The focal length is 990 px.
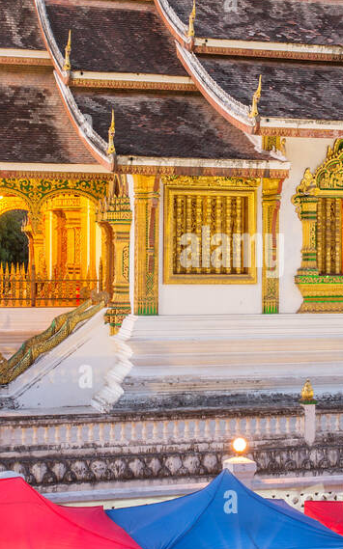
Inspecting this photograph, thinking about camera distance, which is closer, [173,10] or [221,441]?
[221,441]

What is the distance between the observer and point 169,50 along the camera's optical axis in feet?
57.7

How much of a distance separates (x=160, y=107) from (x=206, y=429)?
5985 mm

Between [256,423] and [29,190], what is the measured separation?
666 cm

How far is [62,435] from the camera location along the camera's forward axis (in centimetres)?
1281

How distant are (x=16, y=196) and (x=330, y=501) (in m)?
8.53

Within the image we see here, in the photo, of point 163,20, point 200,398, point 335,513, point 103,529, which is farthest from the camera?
point 163,20

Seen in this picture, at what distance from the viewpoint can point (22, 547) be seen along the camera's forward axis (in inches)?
355

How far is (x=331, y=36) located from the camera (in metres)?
17.0

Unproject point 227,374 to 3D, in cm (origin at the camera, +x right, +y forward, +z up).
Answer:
(87, 1533, -156)

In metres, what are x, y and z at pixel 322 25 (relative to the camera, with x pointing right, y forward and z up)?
(2.63, 17.26, 4.34)

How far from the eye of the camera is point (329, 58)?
16675 mm

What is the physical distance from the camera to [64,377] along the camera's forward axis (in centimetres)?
1549

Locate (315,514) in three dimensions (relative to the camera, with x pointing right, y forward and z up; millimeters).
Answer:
(1665, 11335, -2784)

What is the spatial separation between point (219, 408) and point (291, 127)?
4.35 meters

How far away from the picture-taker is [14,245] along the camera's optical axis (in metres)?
39.5

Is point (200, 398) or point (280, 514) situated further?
point (200, 398)

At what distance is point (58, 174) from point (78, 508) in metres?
7.55

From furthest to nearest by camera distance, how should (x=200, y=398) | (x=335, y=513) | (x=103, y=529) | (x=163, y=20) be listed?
(x=163, y=20) → (x=200, y=398) → (x=335, y=513) → (x=103, y=529)

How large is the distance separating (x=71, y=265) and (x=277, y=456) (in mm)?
9757

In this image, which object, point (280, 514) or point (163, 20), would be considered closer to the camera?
point (280, 514)

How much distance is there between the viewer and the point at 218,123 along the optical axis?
16357 millimetres

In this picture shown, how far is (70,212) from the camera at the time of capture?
21742 mm
